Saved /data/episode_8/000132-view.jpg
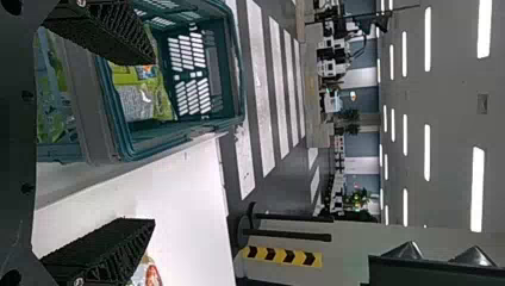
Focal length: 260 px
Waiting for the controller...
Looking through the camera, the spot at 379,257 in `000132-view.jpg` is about 5 feet away.
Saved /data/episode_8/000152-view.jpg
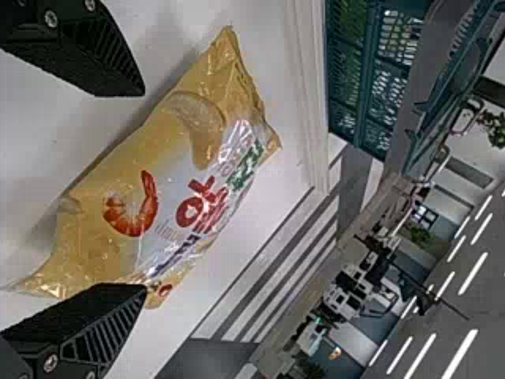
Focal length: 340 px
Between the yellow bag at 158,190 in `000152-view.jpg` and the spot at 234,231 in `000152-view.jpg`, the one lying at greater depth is the spot at 234,231 in `000152-view.jpg`.
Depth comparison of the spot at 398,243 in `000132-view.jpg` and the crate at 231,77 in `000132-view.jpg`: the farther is the spot at 398,243 in `000132-view.jpg`.
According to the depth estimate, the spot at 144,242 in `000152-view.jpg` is 1 foot from the camera.
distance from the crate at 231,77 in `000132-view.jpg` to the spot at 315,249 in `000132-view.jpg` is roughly 8 feet
